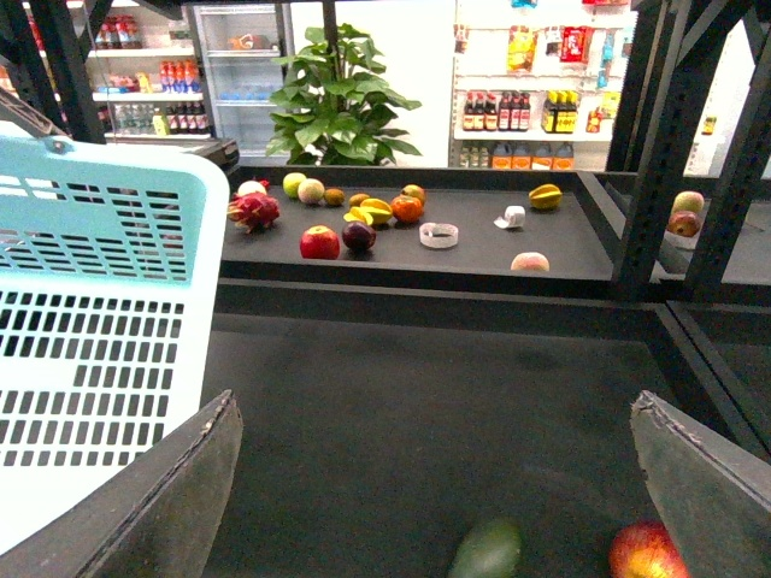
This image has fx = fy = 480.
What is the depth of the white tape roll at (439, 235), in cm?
116.9
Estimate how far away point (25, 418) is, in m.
0.43
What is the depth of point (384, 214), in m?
1.28
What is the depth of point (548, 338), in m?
0.85
